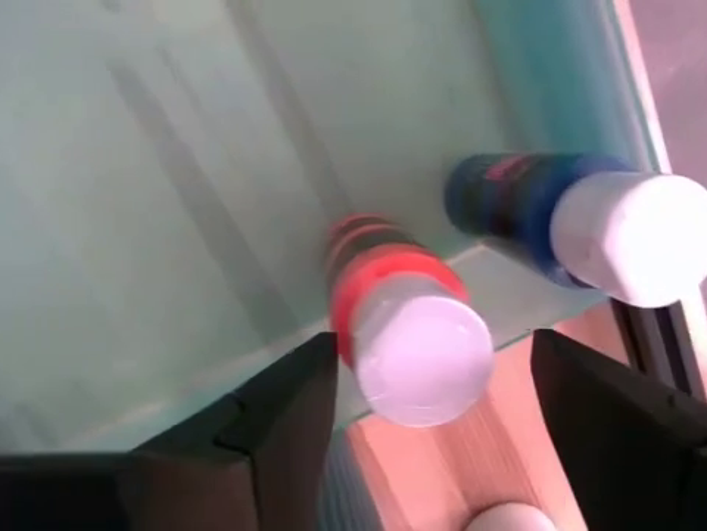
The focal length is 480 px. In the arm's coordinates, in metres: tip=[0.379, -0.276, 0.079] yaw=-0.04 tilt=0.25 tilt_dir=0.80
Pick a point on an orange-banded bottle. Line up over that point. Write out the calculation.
Orange-banded bottle: pixel (404, 317)
Going straight down, the gripper lands at: (443, 348)
Offset right in the image ≈ -0.011 m
Offset up in the image ≈ 0.012 m
Image right, in the arm's axes = (cos(yaw), sin(yaw)) = (cos(-0.04), sin(-0.04)) = (0.999, -0.040)
Image up, in the arm's axes = (-sin(yaw), cos(yaw)) = (0.040, 0.999)
Move = offset right × image right + offset up × image up = -0.011 × (0.999, -0.040) + 0.012 × (0.040, 0.999) = (-0.011, 0.012) m
Goal = tip + move = (0.379, -0.276) + (-0.011, 0.012) = (0.368, -0.264) m
Distance to move = √((-0.011)² + 0.012²) = 0.016 m
Already lined up (within 0.02 m)? 0.016 < 0.02, so yes
